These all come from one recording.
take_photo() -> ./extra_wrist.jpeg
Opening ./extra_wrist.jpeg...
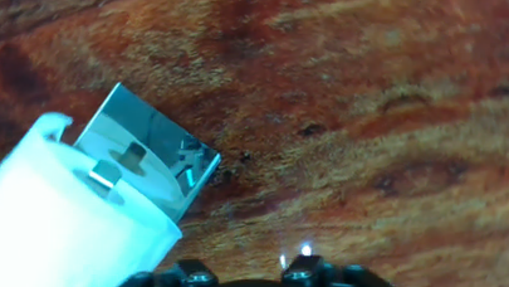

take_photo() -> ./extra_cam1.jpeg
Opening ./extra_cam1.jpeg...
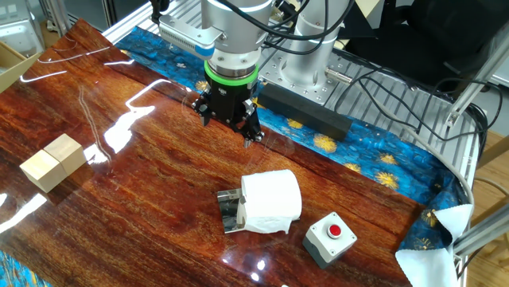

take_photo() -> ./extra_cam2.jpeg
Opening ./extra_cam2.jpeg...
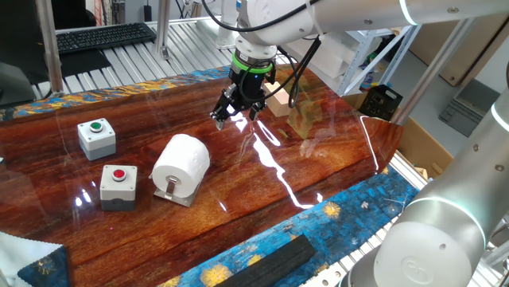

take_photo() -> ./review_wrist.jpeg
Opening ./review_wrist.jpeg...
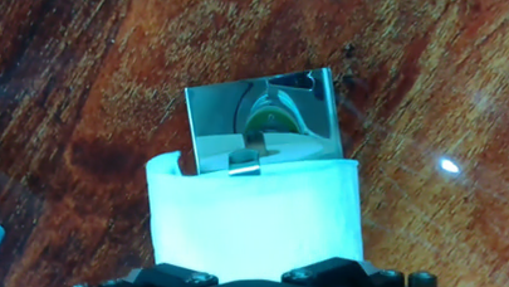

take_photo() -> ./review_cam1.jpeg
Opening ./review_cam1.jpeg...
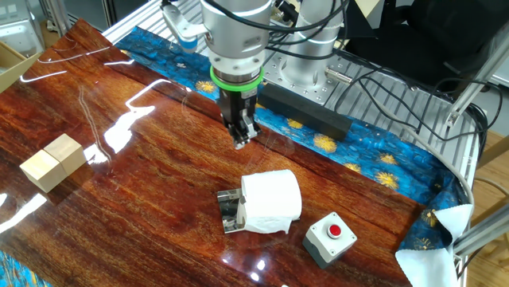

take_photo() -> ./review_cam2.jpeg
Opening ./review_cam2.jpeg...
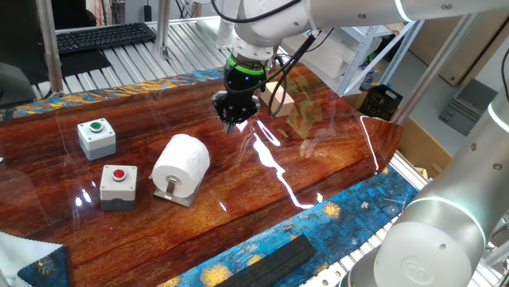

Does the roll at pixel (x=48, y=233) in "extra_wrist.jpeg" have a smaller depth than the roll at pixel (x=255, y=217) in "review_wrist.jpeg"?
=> Nope.
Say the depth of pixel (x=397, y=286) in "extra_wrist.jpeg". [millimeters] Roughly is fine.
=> Approx. 451 mm.
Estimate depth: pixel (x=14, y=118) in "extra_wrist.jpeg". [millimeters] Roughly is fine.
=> Approx. 441 mm.
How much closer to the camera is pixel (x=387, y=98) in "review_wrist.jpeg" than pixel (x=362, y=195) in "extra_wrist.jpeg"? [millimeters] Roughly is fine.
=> 70 mm.
